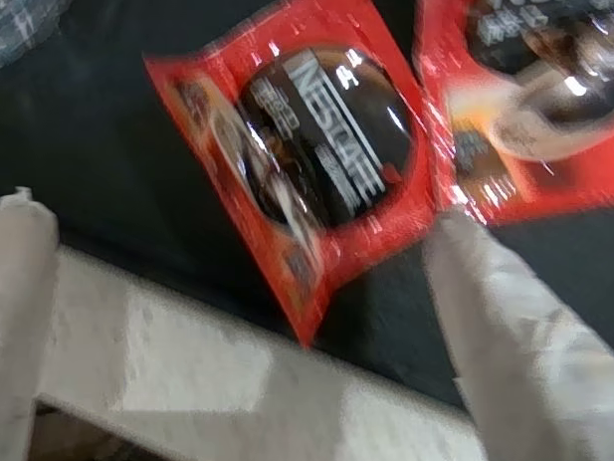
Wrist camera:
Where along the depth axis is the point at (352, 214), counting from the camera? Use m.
about 0.149 m
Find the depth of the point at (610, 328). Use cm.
about 15.4 cm
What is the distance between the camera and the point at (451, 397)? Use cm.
about 15.7 cm
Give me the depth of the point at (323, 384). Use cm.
about 15.6 cm
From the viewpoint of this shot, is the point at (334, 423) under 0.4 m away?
yes
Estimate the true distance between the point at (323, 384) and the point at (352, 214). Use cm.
about 4.1 cm
